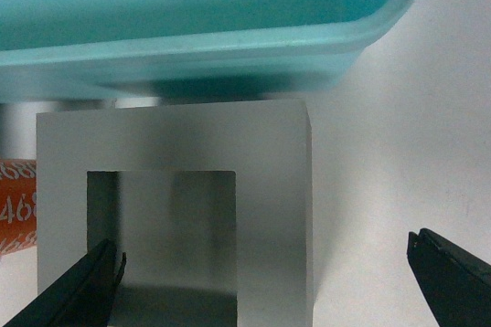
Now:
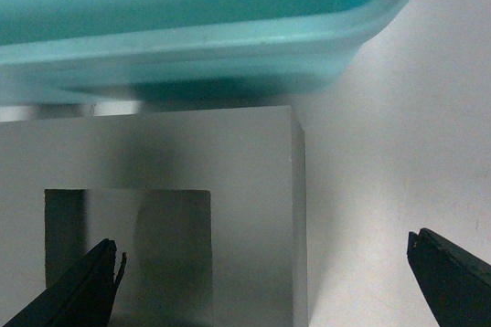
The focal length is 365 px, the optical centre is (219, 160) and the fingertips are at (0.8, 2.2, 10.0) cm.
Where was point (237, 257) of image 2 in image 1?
[258, 230]
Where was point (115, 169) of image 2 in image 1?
[150, 153]
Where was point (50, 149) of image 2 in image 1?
[93, 136]
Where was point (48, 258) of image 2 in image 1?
[89, 232]
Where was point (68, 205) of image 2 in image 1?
[107, 185]
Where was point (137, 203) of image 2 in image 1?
[168, 182]
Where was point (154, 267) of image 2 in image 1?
[183, 239]
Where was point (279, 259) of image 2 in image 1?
[296, 232]
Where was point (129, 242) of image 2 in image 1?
[160, 218]
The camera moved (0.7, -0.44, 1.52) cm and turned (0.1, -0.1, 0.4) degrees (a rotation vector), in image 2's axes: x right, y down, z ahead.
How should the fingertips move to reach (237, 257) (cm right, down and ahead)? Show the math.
Same point in image 1: (258, 230)
Lens distortion: small
With the camera's turn undone = (258, 230) rotated by (-0.1, 0.1, -0.4) degrees = (259, 230)
Disparity in y = 230 − 257 = -27 px
Pixels from centre = 230 − 160 = 70 px
Depth = (focal length × move down − pixels from centre × move ahead) / disparity = (365 × (-0.44) − 70 × 1.52) / (-27) = (-160.6 − 106.4) / (-27) = -267 / (-27) = 9.9 cm
Right of the camera = (x − centre x) × depth / focal length = (237 − 219) × 9.9 / 365 = 0.5 cm
Down from the camera = (y − centre y) × depth / focal length = (257 − 160) × 9.9 / 365 = 2.6 cm
From the fingertips = (right, down, depth) − fingertips = (0.5, 2.6, 9.9) − (0.8, 2.2, 10.0) = (-0.3, 0.4, -0.1) cm
Between the fingers? yes
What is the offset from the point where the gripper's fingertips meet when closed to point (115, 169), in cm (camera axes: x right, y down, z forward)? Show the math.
Same point in image 1: (150, 153)
Lens distortion: small
With the camera's turn undone = (150, 153) rotated by (-0.1, 0.1, -0.4) degrees = (151, 154)
Disparity in x = 151 − 115 = 36 px
Pixels from centre = 151 − 219 = -68 px
Depth = (focal length × move right − pixels from centre × move ahead) / disparity = (365 × 0.7 − (-68) × 1.52) / 36 = (255.5 − (-103.36)) / 36 = 358.86 / 36 = 10.0 cm
Right of the camera = (x − centre x) × depth / focal length = (115 − 219) × 10.0 / 365 = -2.8 cm
Down from the camera = (y − centre y) × depth / focal length = (169 − 160) × 10.0 / 365 = 0.2 cm
From the fingertips = (right, down, depth) − fingertips = (-2.8, 0.2, 10.0) − (0.8, 2.2, 10.0) = (-3.6, -2.0, 0.0) cm
Between the fingers? maybe
